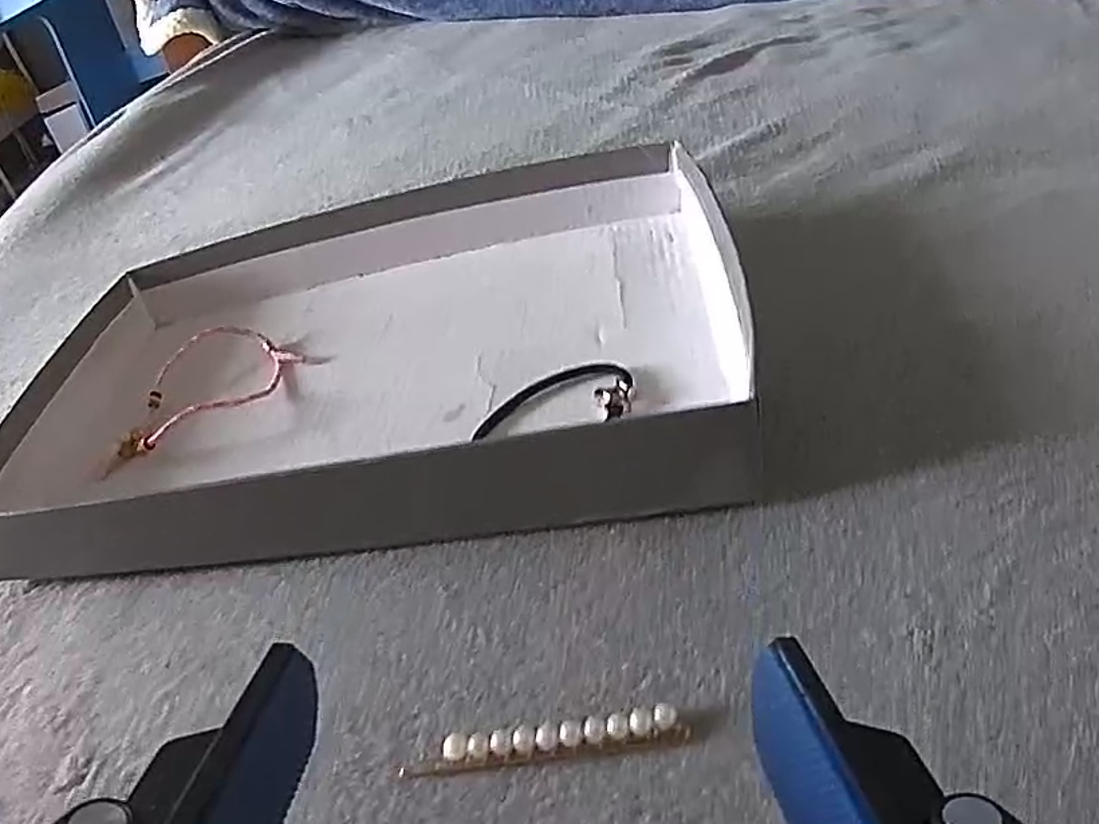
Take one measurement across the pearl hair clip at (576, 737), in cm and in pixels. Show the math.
Physical size ≈ 5.9 cm
Edge pixels: (440, 757), (686, 722)
Size in pixels = √((686 − 440)² + (757 − 722)²) = 248 px
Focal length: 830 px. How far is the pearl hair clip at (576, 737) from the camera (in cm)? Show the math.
Distance from the camera = focal length × physical size ÷ size in pixels = 830 × 5.9 ÷ 248 = 19.7 cm
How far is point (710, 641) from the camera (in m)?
0.200
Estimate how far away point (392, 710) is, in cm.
20.6
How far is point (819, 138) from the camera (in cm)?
40.4
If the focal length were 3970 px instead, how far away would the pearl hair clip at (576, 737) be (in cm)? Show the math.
Distance from the camera = focal length × physical size ÷ size in pixels = 3970 × 5.9 ÷ 248 = 94.4 cm
